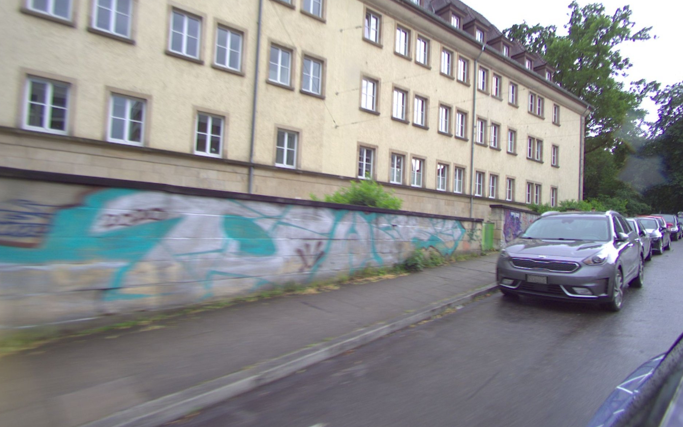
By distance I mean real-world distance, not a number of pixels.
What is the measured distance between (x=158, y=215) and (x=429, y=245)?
6.42m

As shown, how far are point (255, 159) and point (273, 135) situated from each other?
57.6 inches

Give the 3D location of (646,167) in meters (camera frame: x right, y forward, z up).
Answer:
(39.61, 46.96, 5.75)

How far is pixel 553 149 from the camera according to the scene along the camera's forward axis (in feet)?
108

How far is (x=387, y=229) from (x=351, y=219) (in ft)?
3.85

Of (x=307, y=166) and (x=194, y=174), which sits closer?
(x=194, y=174)

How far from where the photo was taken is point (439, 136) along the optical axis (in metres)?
23.7

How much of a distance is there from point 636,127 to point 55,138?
5888 centimetres

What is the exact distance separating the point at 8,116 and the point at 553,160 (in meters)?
37.0

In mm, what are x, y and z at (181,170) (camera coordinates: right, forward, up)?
(-6479, 14545, 1698)

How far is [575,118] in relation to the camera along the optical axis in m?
35.7

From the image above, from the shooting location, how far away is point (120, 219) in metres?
4.11

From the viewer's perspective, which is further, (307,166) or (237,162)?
(307,166)

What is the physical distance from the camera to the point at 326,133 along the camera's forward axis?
734 inches

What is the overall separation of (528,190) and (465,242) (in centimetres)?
2354

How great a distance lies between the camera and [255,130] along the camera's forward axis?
1642 cm

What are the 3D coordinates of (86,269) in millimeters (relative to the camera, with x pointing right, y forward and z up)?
(-2750, 3870, -579)

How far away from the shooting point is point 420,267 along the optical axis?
26.8ft

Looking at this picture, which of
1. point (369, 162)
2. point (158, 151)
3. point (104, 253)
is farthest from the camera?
point (369, 162)

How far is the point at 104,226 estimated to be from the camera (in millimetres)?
4007

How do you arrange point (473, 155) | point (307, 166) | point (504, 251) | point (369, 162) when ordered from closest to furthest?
1. point (504, 251)
2. point (307, 166)
3. point (369, 162)
4. point (473, 155)

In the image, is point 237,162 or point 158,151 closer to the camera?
point 158,151

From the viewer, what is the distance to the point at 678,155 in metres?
44.9
